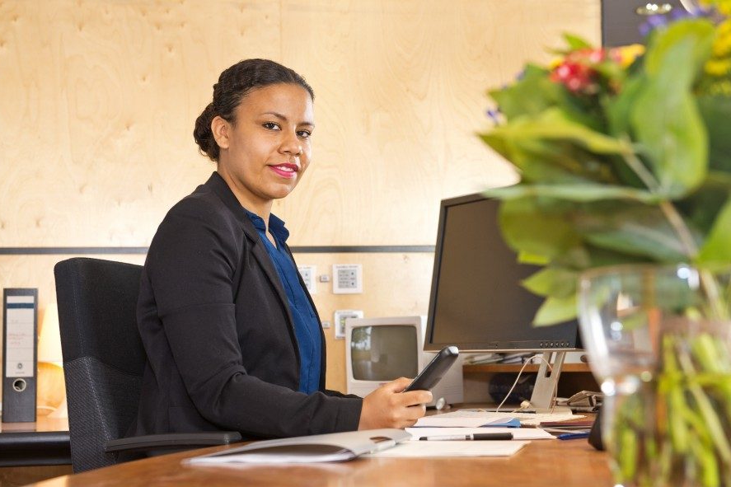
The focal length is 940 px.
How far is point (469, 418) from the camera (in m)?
1.803
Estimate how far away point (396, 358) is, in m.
2.977
